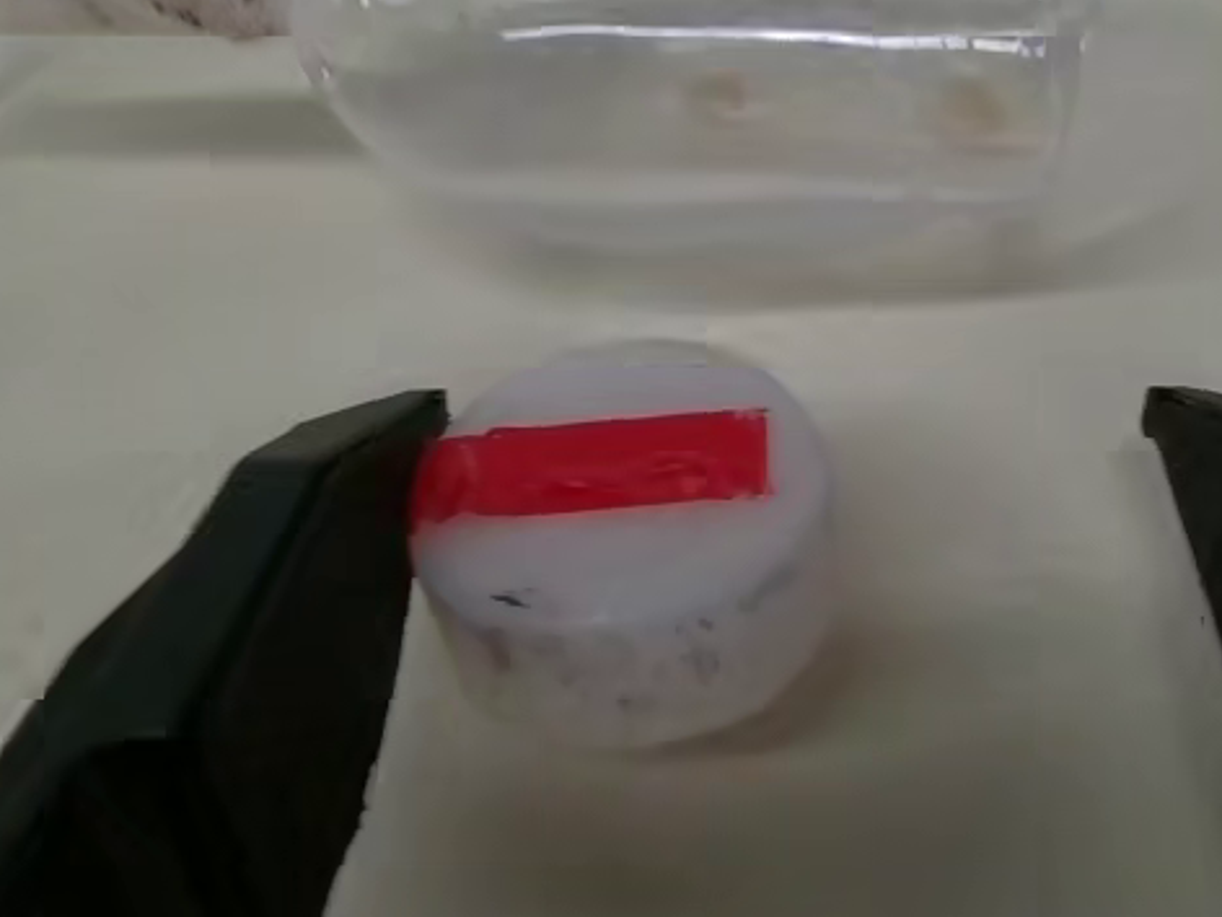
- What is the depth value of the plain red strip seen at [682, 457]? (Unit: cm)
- 8.3 centimetres, roughly.
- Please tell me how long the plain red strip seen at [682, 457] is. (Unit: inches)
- 1.2 inches end to end.
